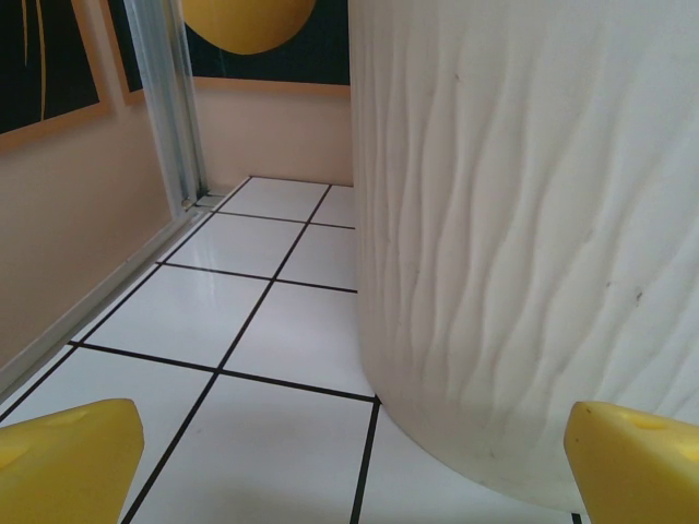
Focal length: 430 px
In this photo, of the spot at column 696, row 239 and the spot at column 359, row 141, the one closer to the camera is the spot at column 696, row 239.
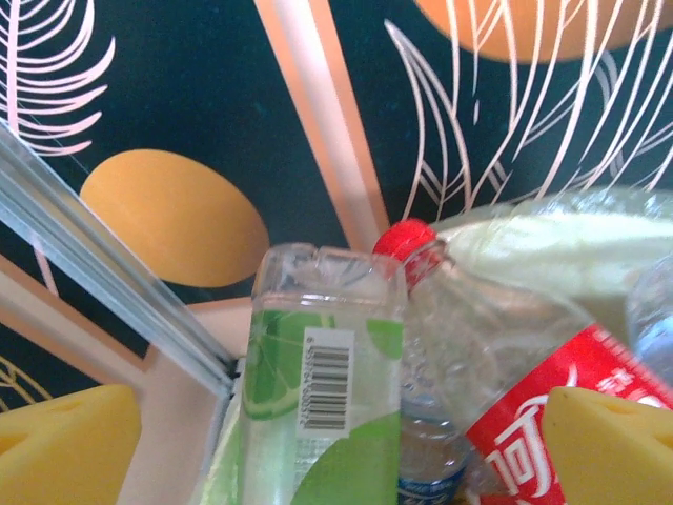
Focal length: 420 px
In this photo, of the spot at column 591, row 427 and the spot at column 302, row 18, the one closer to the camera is the spot at column 591, row 427.
